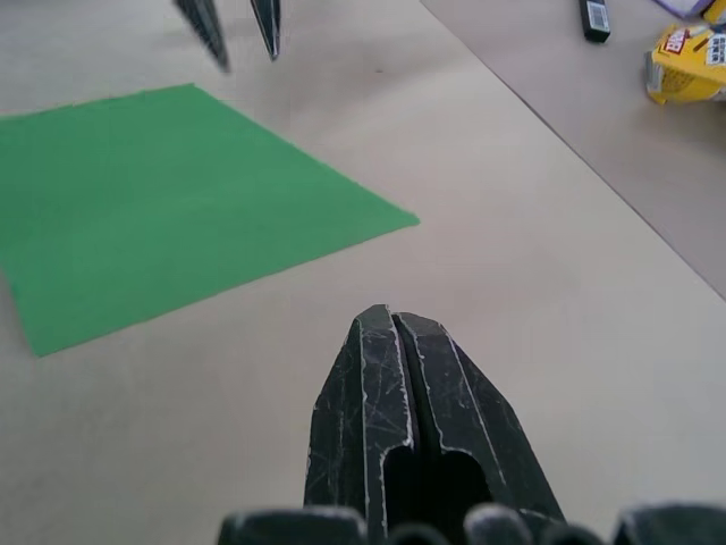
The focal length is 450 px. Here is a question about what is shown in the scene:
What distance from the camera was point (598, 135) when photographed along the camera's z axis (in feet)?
0.78

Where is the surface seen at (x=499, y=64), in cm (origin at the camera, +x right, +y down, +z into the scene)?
(7.9, -11.9, 25.6)

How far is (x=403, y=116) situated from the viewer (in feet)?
0.73

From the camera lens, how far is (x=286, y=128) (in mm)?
207

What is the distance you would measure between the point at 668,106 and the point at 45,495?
341 mm

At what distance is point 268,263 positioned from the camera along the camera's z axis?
0.563 ft

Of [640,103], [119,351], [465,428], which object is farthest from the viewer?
[640,103]

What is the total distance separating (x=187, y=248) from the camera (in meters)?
0.17

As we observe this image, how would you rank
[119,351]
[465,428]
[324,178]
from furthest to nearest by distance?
[324,178]
[119,351]
[465,428]

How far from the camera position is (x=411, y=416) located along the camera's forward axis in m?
0.06

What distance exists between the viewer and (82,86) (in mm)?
207

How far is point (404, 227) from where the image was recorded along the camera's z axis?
18.8 centimetres

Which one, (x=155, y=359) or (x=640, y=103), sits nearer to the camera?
(x=155, y=359)

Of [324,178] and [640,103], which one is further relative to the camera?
[640,103]

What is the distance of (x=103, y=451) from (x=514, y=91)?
9.91 inches

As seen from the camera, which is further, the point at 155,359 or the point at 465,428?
the point at 155,359

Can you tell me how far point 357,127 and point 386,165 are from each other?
2.6 cm

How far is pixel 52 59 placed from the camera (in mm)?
213

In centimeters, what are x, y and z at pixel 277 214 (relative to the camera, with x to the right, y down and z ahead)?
(-3.6, -2.3, 18.3)

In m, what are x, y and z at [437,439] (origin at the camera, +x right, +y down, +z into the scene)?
(0.010, 0.023, 0.059)

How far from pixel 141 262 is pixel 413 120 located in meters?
0.14

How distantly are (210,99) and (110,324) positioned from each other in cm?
11.6
